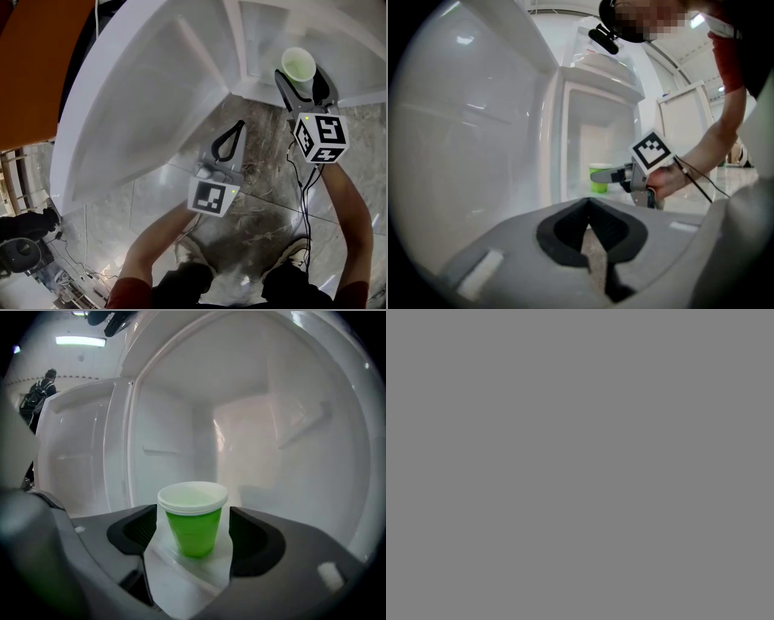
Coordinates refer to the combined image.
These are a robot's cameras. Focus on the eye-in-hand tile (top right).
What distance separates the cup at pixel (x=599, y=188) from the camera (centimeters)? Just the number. 23.9
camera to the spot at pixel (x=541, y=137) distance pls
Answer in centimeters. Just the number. 15.3
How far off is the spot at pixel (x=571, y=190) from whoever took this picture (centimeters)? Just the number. 24.6
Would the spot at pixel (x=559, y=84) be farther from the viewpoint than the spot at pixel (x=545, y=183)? Yep.
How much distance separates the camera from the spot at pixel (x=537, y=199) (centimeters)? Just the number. 14.1
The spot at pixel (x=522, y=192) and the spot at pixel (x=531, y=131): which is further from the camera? spot at pixel (x=531, y=131)
